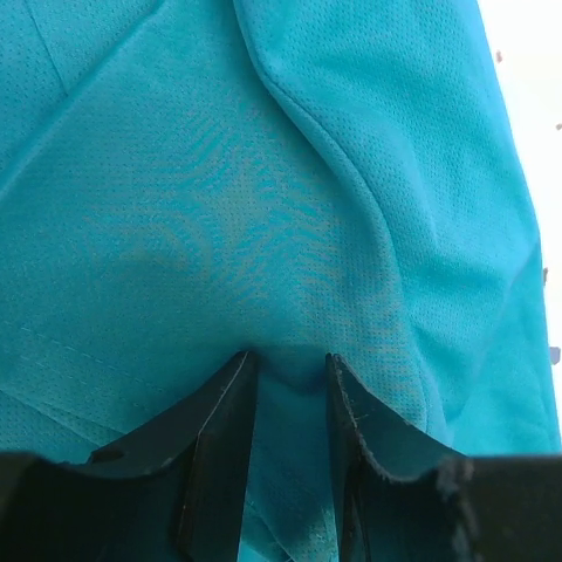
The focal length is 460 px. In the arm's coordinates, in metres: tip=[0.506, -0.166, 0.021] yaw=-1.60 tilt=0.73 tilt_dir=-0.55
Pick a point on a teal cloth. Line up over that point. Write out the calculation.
Teal cloth: at (178, 184)
Spot straight below the gripper: (289, 360)
Error right in the picture ≈ -0.032 m
Error up in the picture ≈ 0.055 m
Picture right, in the arm's axes = (cos(yaw), sin(yaw)) = (cos(-1.60), sin(-1.60)) = (-0.029, -1.000)
Picture up, in the arm's axes = (-sin(yaw), cos(yaw)) = (1.000, -0.029)
Move = error right × picture right + error up × picture up = -0.032 × (-0.029, -1.000) + 0.055 × (1.000, -0.029) = (0.056, 0.030) m
Target = tip + move = (0.506, -0.166) + (0.056, 0.030) = (0.562, -0.136) m
Distance to move = √(0.056² + 0.030²) = 0.064 m
Lined up before moving (within 0.02 m)? 0.064 ≥ 0.02, so no
